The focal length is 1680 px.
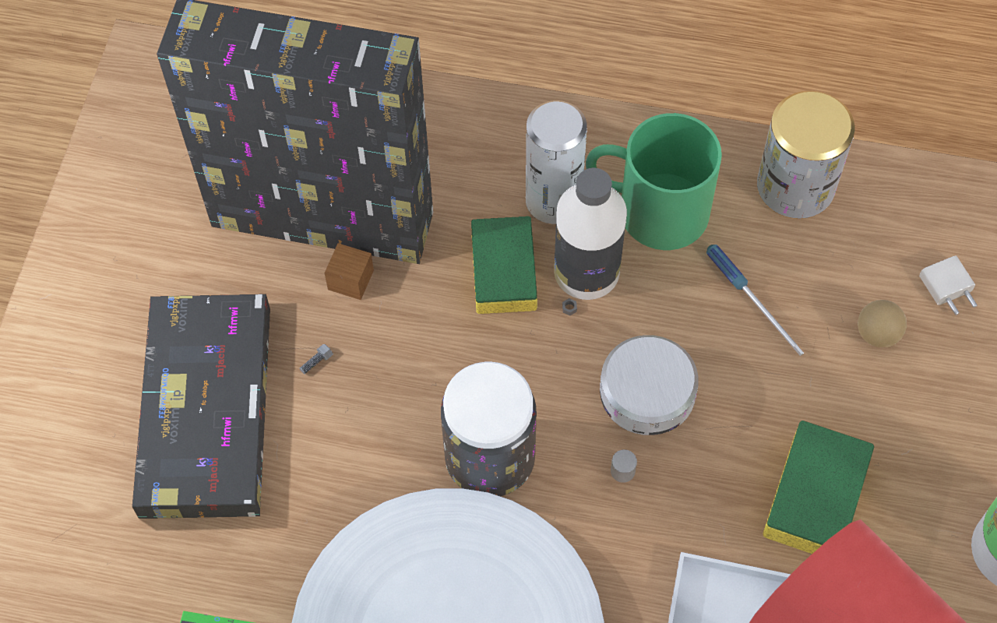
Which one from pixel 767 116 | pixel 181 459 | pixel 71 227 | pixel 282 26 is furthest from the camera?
pixel 767 116

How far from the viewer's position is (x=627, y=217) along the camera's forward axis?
1551 mm

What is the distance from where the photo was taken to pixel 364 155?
140.2cm

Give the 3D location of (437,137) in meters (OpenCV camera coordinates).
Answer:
(-0.059, -0.168, 1.619)

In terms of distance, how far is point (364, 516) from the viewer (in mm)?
1417

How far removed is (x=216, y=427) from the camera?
1448mm

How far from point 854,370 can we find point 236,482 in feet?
1.819

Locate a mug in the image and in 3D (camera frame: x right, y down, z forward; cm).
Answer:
(670, 166), at (16.2, -13.7, 158.0)

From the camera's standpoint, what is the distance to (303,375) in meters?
1.503

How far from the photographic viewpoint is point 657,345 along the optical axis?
4.841 ft

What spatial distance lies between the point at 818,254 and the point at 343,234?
17.29 inches

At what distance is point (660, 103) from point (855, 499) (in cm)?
123.2

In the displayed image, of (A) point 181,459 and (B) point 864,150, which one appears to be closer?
(A) point 181,459

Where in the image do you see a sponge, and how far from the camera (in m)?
[504, 265], 1.521 m

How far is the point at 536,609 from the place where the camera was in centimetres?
139.7

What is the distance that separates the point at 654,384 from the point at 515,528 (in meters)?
0.176

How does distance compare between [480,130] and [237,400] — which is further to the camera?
[480,130]

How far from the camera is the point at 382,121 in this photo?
1.350 m

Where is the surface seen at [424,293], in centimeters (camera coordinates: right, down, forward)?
(-6.8, -1.7, 154.1)
